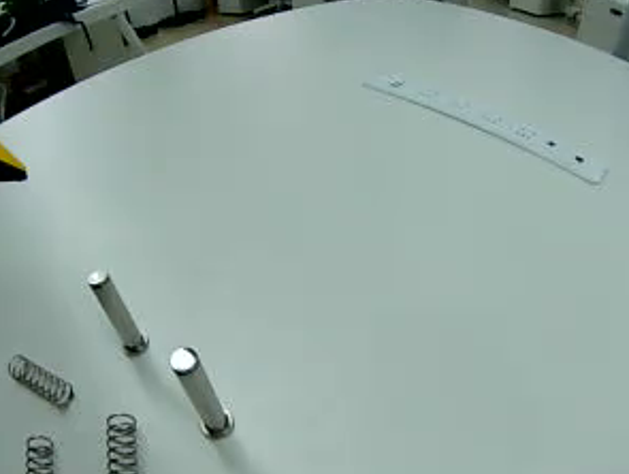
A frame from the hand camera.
### Can you tell how far the spot at x=220, y=453 is from the camera in centimeters? Roughly is fine. Answer in JSON.
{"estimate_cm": 20}

### How much distance separates the camera from the spot at x=293, y=238 in centimeters? Roughly is fine. Answer in JSON.
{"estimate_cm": 32}

### How much distance separates the camera from the spot at x=410, y=45 in centimeters? Roughly is fine. Answer in JSON.
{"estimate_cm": 68}

